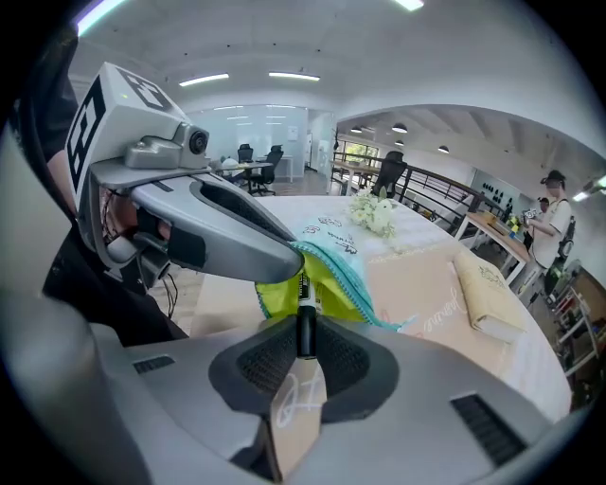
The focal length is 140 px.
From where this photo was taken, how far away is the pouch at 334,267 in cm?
9.5

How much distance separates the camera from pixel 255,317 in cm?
17.5

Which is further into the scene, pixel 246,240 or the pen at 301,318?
pen at 301,318

